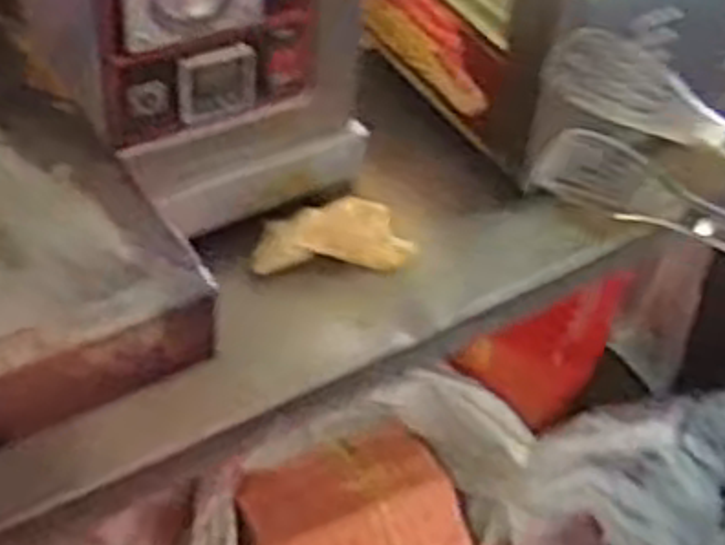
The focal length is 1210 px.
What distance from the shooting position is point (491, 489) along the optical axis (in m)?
1.229

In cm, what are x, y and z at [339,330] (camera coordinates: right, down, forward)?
(-1.6, 4.2, 87.8)

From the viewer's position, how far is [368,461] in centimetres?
127.7

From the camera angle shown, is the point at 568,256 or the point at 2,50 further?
the point at 568,256

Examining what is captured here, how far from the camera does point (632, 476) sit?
1.170 m

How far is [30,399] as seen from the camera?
533mm

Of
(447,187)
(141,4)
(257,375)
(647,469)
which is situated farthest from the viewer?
(647,469)

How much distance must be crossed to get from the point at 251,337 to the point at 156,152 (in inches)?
5.77

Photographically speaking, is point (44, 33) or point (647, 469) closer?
point (44, 33)

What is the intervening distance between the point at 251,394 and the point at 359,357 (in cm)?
8.3

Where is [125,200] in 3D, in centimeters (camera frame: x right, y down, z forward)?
(-11.5, -3.5, 59.4)

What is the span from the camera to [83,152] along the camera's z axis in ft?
2.036

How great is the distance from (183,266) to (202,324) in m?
0.030

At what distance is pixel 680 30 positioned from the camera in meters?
0.933

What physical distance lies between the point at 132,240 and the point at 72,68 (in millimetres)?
231

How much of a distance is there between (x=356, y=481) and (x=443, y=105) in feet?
1.436

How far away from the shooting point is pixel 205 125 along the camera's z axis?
0.829 meters

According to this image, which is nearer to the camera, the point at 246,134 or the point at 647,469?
the point at 246,134

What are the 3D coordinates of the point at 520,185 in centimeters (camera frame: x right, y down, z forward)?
(12.9, -7.1, 97.6)

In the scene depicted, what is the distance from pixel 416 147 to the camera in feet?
3.268

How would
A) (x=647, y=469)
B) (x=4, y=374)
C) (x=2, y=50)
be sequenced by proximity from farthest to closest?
(x=647, y=469)
(x=2, y=50)
(x=4, y=374)

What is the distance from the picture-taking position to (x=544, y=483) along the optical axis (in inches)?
42.56

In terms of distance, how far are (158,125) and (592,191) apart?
324mm
